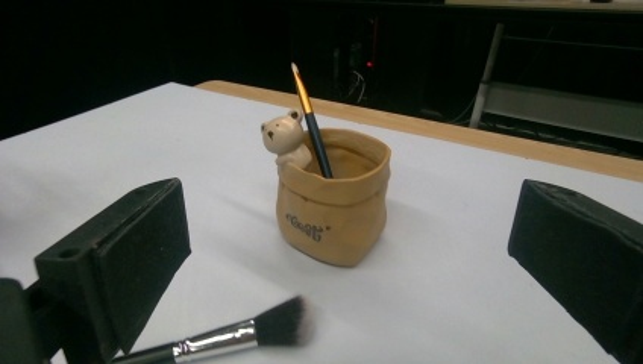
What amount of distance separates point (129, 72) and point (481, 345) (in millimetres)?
1397

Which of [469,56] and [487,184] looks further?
[469,56]

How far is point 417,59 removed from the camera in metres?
1.52

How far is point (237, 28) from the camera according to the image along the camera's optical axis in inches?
55.54

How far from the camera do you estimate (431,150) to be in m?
0.38

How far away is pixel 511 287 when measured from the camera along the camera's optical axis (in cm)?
21.9

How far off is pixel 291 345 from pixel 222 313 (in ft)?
0.17

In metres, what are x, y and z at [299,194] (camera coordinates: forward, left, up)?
(0.215, 0.014, -0.008)

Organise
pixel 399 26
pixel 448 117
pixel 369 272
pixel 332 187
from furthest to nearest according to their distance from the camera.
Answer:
pixel 448 117
pixel 399 26
pixel 369 272
pixel 332 187

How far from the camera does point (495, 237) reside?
0.850 ft

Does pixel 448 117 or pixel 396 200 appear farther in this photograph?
pixel 448 117

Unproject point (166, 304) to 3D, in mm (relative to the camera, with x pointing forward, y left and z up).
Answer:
(220, 104, -82)

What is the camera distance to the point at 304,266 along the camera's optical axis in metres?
0.24

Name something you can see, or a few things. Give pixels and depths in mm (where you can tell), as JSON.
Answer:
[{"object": "black makeup brush", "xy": [228, 337], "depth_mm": 190}, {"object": "yellow-and-black handle", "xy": [308, 120]}, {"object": "tan sack-shaped pot", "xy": [334, 205], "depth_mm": 207}]

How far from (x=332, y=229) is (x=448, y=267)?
3.57 inches

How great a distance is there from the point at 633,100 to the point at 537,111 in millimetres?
309

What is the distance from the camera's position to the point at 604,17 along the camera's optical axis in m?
0.78

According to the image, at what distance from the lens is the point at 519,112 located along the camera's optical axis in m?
1.50
